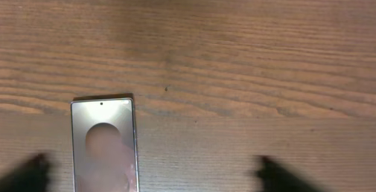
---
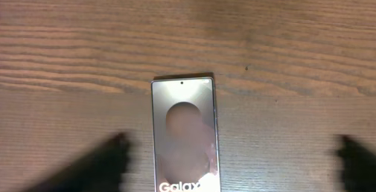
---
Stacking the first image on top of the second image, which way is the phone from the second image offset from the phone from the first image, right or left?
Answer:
Right
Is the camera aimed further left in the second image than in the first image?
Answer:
Yes
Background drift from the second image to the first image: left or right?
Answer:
Left
